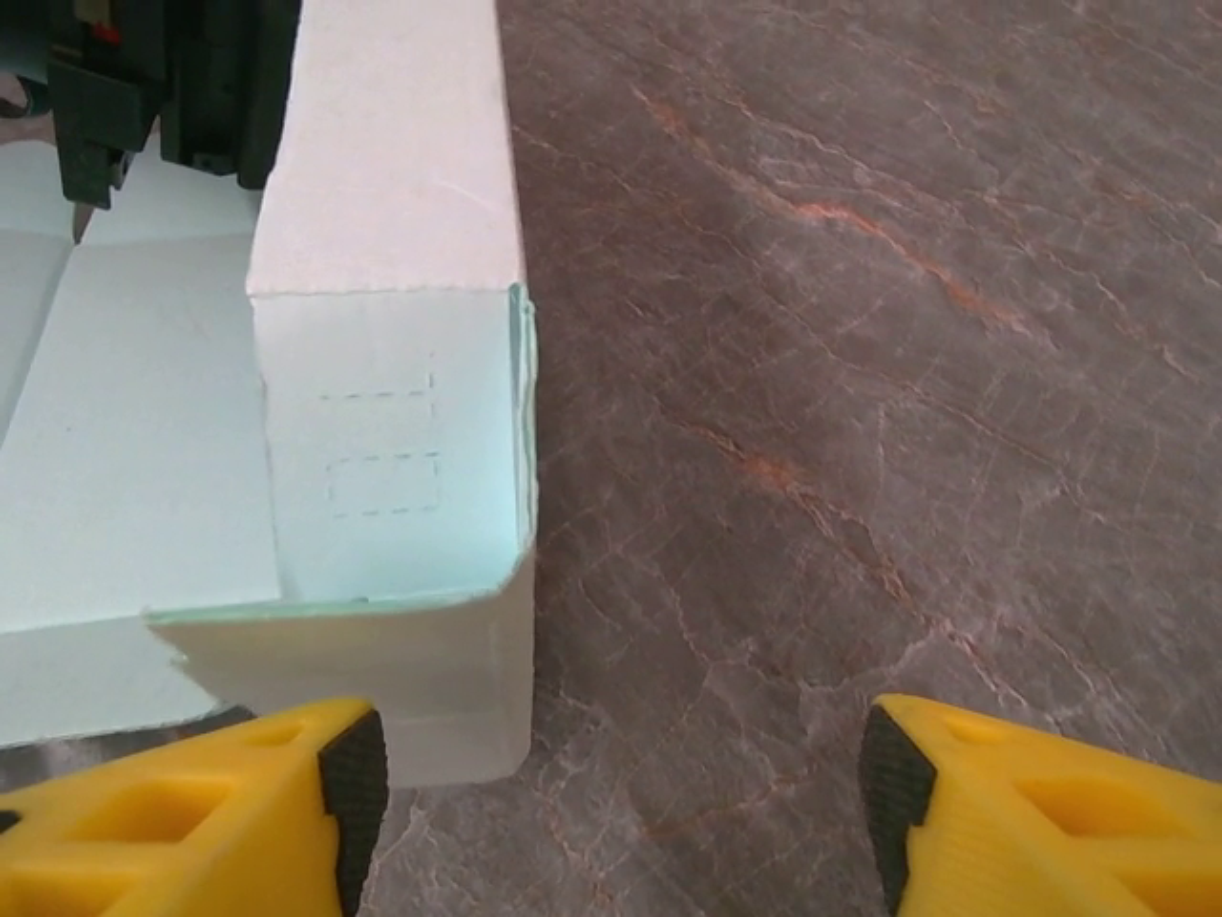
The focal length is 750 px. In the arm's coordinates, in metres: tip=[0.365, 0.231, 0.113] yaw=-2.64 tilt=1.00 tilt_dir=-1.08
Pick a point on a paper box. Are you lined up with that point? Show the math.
Paper box: at (277, 478)
Where the gripper would land, going straight down: (616, 813)
Offset right in the image ≈ -0.050 m
Offset up in the image ≈ 0.035 m
Image right, in the arm's axes = (cos(yaw), sin(yaw)) = (cos(-2.64), sin(-2.64)) = (-0.877, -0.481)
Image up, in the arm's axes = (-sin(yaw), cos(yaw)) = (0.481, -0.877)
Move = offset right × image right + offset up × image up = -0.050 × (-0.877, -0.481) + 0.035 × (0.481, -0.877) = (0.061, -0.007) m
Target = tip + move = (0.365, 0.231) + (0.061, -0.007) = (0.426, 0.224) m
Length of the move = √(0.061² + (-0.007)²) = 0.061 m
Lined up (within 0.02 m)? 0.061 ≥ 0.02, so no
